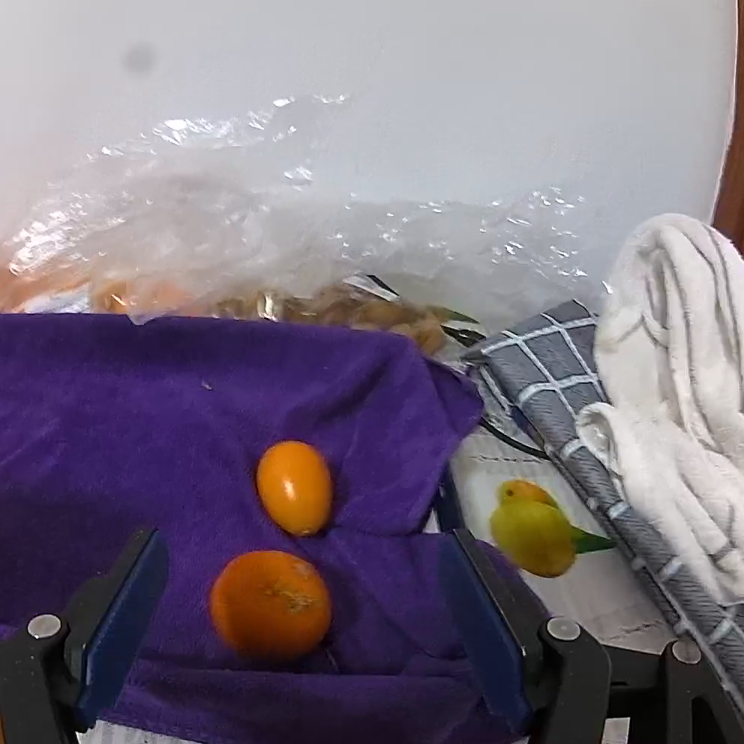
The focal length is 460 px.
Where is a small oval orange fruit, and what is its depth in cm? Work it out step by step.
Location: (292, 472)
Endpoints: (288, 441), (301, 535)
Size in the image = √((301 − 288)² + (535 − 441)²) = 95 px
Real size ≈ 4.0 cm
Distance = focal length × real size ÷ size in the image = 460 × 4.0 ÷ 95 = 19.4 cm
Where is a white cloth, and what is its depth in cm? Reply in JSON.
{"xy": [691, 363], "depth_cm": 18.2}
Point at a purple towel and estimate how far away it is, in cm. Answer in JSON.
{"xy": [91, 427], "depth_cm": 23.4}
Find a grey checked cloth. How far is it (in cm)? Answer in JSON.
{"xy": [538, 367], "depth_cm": 25.6}
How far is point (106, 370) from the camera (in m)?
0.269
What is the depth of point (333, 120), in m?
0.252
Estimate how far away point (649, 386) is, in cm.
22.7
